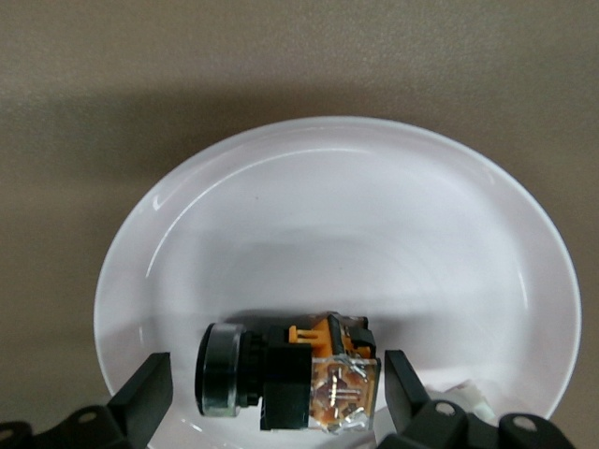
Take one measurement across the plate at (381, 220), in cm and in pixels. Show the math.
Real size ≈ 17.3 cm
Edge pixels: (99, 282), (576, 282)
Size in pixels = 576 - 99 = 477 px
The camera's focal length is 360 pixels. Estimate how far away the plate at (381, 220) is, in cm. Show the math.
Depth = focal length × real size / size in pixels = 360 × 17.3 / 477 = 13.1 cm
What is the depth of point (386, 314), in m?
0.151
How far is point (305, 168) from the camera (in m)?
0.129
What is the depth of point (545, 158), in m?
0.130
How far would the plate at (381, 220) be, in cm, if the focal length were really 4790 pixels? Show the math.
Depth = focal length × real size / size in pixels = 4790 × 17.3 / 477 = 173.7 cm
